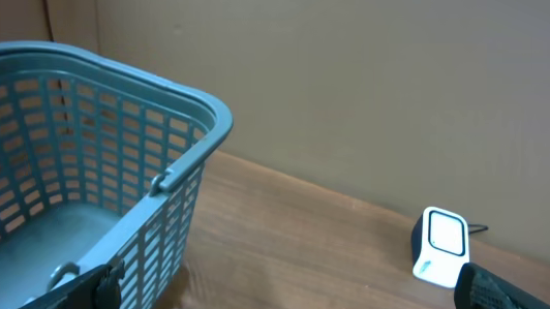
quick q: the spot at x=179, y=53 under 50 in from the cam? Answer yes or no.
Yes
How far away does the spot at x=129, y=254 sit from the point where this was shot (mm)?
290 mm
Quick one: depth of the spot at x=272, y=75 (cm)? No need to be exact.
69 cm
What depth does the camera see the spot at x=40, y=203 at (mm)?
516 mm
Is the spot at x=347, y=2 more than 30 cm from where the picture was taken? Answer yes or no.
Yes
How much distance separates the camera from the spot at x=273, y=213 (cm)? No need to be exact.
67 cm
